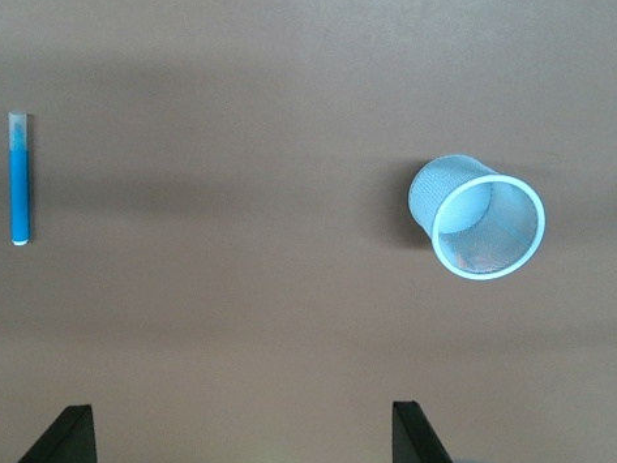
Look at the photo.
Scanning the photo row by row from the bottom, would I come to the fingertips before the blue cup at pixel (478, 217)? yes
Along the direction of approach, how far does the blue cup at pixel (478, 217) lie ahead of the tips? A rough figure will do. 13 in
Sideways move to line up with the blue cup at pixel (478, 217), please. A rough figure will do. 8 in to the right
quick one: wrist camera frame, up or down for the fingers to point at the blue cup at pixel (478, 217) up
